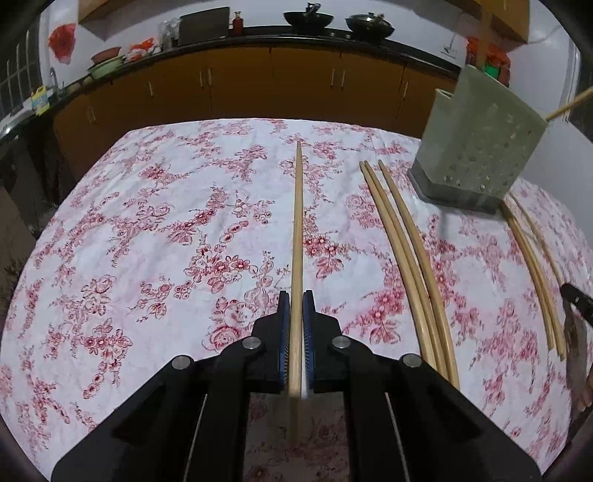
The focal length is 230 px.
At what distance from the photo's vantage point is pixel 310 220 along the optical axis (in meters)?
0.174

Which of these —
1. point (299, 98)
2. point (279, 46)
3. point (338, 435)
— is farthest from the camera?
point (299, 98)

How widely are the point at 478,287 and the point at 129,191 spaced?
0.337 m

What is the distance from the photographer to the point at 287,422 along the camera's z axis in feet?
0.288

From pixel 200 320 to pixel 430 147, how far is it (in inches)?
9.43

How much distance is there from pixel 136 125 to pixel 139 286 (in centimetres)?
172.0

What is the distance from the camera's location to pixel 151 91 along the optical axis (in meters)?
1.017

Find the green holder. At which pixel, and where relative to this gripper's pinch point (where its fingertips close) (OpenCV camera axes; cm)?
(478, 148), offset (16.6, -11.9, 1.5)

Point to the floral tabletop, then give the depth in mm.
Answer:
[148, 241], 151 mm

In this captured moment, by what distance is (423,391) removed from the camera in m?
0.050

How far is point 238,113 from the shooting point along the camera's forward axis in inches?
47.61

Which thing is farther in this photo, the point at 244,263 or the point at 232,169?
the point at 232,169

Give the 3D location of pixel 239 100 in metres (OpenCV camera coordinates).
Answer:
(-0.330, -0.828, 1.142)

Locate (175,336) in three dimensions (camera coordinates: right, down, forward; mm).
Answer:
(-69, 55, 111)

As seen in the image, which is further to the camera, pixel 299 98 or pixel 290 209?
pixel 299 98

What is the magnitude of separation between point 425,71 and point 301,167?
1.360 m

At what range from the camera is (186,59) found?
89.5cm

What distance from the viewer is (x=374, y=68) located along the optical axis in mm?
948

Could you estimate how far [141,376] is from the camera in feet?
0.299

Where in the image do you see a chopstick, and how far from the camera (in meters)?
[296, 259], 0.149 meters
